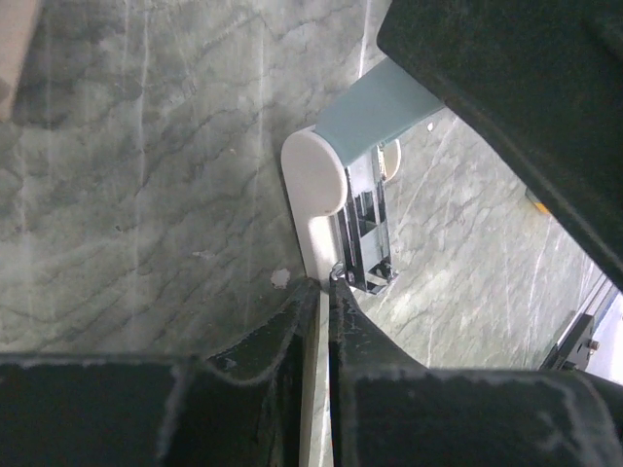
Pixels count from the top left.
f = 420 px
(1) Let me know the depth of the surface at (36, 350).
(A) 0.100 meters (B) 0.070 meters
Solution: (A)
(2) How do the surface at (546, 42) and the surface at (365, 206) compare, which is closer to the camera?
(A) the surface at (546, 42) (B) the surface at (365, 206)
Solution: (A)
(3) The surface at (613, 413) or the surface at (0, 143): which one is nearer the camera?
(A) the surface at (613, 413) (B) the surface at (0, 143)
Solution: (B)
